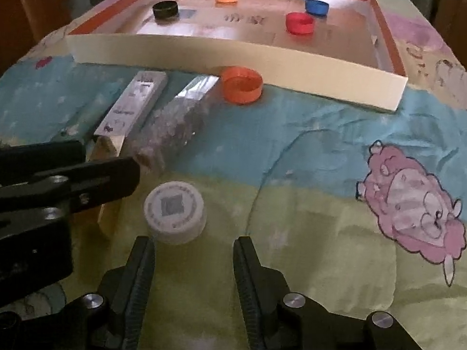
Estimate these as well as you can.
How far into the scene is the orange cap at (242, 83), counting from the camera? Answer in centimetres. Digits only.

20.3

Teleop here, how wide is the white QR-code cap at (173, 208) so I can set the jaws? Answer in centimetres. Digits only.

2.8

